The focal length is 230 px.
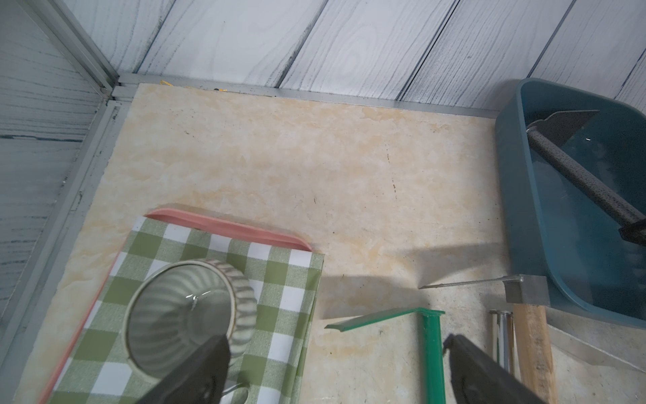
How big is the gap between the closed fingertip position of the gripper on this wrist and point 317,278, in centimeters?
17.2

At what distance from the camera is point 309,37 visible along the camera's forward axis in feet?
1.135

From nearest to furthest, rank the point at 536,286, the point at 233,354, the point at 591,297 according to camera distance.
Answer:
the point at 233,354
the point at 536,286
the point at 591,297

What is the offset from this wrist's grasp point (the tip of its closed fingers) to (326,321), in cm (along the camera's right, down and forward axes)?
(-0.4, 6.8, 16.8)

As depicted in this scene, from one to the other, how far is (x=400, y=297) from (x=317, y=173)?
195 millimetres

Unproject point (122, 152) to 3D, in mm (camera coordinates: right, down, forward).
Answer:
(-287, -78, 311)

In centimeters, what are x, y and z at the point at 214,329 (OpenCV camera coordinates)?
(-12.4, 11.7, 24.2)

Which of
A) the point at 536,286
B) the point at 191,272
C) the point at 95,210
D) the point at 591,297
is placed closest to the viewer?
the point at 191,272

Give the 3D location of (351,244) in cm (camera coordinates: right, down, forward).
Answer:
(2.8, 4.0, 30.3)

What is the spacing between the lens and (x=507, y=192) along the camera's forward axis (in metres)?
0.335

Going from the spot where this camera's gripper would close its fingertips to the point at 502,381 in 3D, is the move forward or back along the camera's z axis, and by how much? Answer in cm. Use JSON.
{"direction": "back", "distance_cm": 2.9}

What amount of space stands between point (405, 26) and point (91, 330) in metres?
0.523

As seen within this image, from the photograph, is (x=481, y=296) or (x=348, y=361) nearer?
(x=348, y=361)

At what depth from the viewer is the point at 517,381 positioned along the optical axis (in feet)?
0.222

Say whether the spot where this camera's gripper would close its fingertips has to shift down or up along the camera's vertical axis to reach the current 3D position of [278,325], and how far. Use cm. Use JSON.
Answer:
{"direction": "down", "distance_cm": 6.5}

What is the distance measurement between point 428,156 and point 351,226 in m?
0.183

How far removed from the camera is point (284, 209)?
309 millimetres

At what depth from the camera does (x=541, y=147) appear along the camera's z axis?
0.347 metres

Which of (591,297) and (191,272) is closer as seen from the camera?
(191,272)

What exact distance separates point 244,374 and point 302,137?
0.297 metres

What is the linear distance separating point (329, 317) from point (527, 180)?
30.2 cm

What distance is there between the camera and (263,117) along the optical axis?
363 mm

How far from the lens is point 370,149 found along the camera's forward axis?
14.40 inches

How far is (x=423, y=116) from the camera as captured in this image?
0.409 meters

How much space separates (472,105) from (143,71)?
605 mm

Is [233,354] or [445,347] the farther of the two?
[445,347]

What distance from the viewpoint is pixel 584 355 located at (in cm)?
26.3
